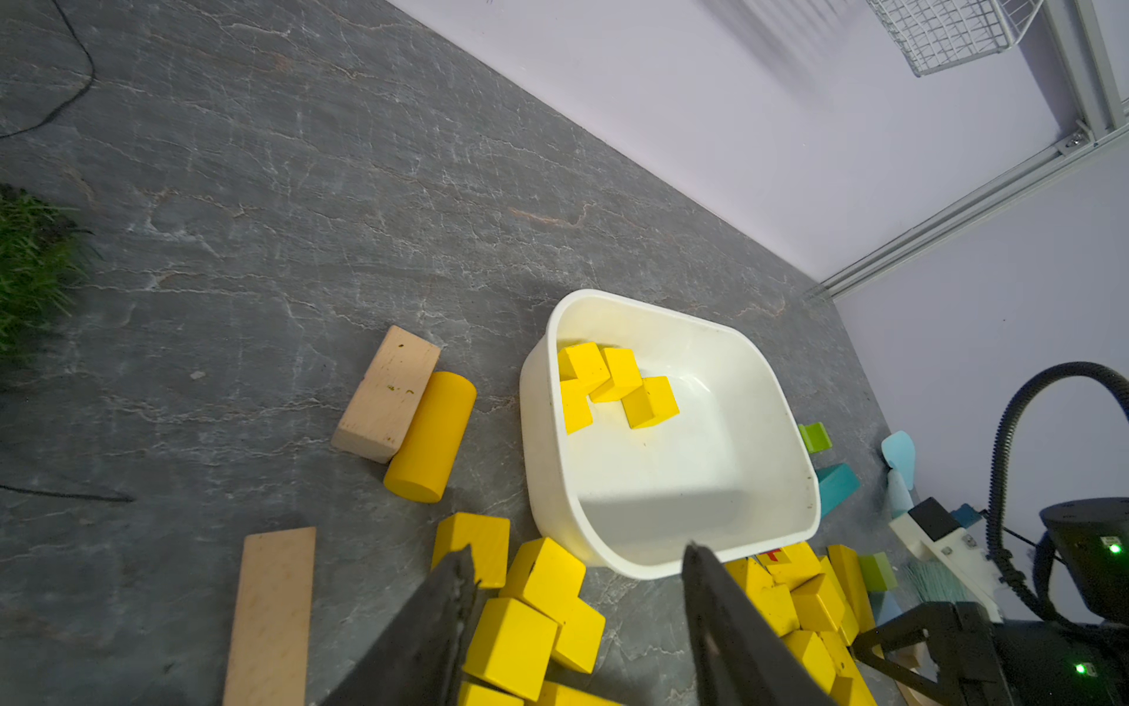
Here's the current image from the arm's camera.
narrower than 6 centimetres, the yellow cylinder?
yes
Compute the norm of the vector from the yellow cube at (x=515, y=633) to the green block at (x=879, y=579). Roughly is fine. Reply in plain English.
Straight-line distance, the yellow cube at (x=515, y=633) to the green block at (x=879, y=579): 39 centimetres.
